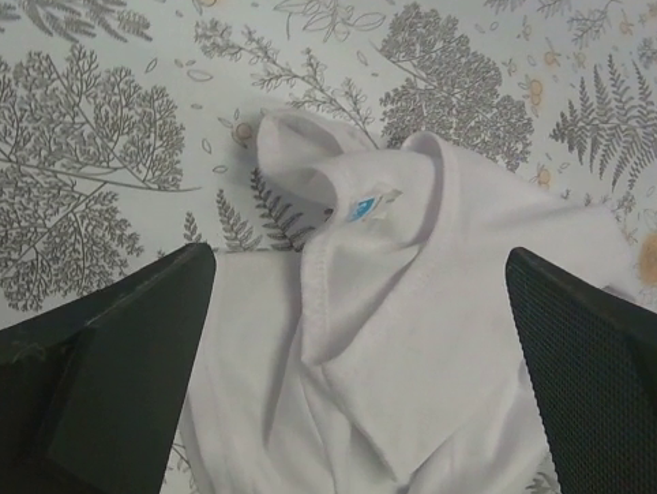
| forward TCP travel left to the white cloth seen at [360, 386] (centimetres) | 1.0 |
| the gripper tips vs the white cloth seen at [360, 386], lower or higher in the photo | higher |
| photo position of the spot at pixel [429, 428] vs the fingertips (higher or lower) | lower |
